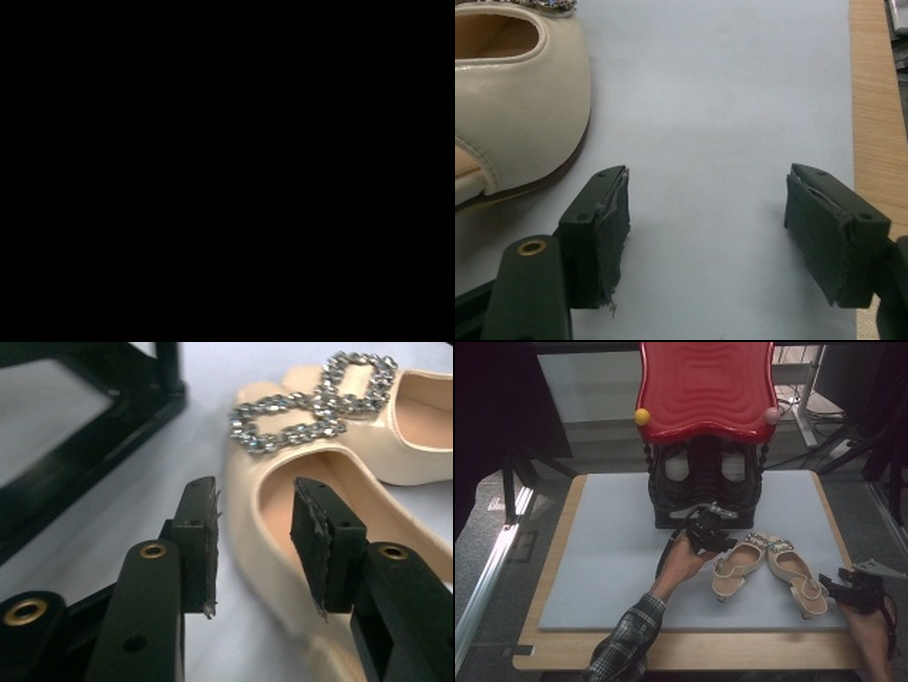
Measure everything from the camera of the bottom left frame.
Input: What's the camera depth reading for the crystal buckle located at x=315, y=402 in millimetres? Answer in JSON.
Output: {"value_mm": 184}
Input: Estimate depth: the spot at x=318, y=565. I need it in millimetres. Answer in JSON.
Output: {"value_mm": 88}
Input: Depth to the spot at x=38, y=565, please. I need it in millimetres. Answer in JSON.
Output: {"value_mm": 166}
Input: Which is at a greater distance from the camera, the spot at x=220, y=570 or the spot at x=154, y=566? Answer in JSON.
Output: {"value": "spot at x=220, y=570"}
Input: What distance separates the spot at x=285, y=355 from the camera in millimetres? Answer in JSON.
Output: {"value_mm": 247}
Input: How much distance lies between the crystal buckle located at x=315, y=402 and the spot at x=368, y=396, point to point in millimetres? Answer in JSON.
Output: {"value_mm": 31}
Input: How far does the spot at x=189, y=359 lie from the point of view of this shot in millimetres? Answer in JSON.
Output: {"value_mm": 235}
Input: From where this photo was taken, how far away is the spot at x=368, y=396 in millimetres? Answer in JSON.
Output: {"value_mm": 180}
